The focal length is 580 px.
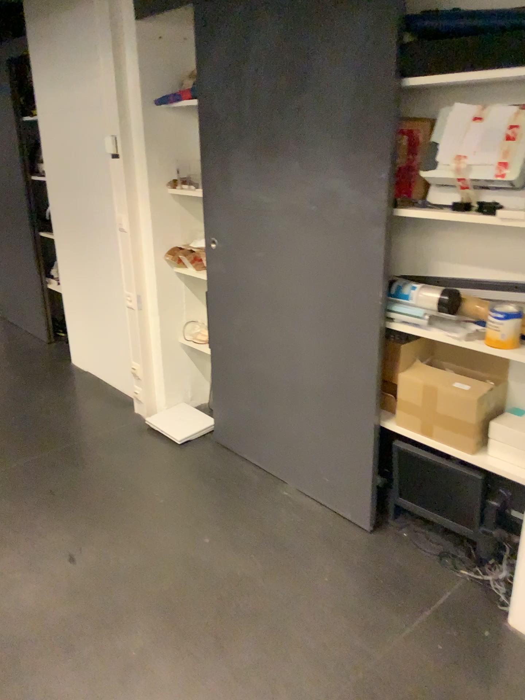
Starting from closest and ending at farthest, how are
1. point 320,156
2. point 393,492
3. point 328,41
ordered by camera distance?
point 328,41 → point 320,156 → point 393,492

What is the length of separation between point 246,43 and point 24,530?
2.11m

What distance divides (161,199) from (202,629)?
6.55 ft

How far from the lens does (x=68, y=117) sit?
3373mm

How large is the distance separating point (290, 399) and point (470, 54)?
1442mm

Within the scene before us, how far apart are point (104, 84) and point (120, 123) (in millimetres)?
233

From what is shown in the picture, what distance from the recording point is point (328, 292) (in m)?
2.18

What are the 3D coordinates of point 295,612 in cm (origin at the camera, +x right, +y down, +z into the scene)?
(11, 90, 194)

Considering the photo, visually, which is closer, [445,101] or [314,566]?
[445,101]

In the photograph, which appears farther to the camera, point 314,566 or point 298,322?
point 298,322

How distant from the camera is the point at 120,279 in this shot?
131 inches

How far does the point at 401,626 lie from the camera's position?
1.88 meters

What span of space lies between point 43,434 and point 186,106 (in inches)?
73.4

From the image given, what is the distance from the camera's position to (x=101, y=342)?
3725 mm

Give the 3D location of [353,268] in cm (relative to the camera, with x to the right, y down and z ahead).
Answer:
(33, -27, 207)

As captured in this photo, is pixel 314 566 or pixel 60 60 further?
pixel 60 60

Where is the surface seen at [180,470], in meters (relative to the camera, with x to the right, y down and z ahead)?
(-0.39, 0.62, 2.79)

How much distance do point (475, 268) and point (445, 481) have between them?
0.78 metres

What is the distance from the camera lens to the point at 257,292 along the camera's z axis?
250 cm

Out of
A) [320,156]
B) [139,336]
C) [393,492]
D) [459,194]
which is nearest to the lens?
[459,194]

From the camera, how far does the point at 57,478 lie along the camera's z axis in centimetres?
272

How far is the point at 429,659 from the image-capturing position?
1756 millimetres

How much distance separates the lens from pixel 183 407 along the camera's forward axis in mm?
3346
